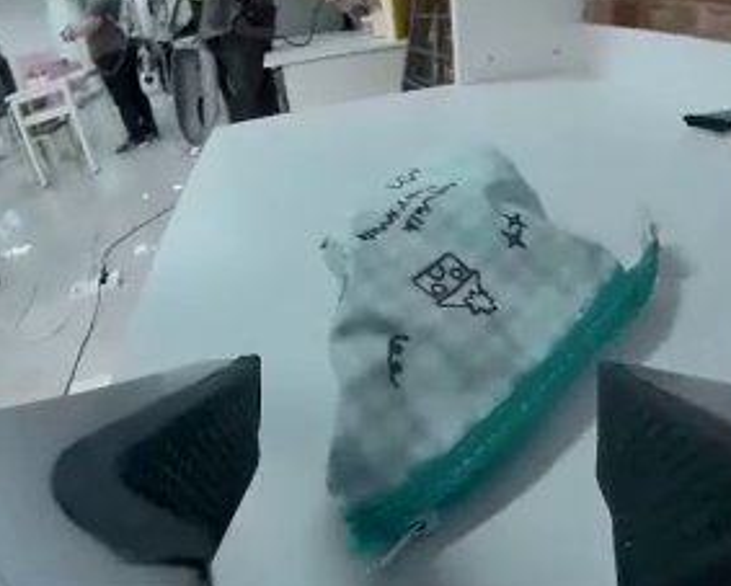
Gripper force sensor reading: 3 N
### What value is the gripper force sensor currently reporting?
The gripper force sensor is reporting 3 N.

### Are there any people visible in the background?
Yes, people are partly visible in the background.

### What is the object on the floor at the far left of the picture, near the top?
It appears to be a small white table or stool with slender legs.

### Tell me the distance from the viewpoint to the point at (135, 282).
Around 163.3 cm.

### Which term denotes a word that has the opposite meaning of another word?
An antonym.

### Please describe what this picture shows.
A fabric pouch with a green zippered edge and black line drawings lies on a white table between two dark gripper fingers, with people and furniture in the background.

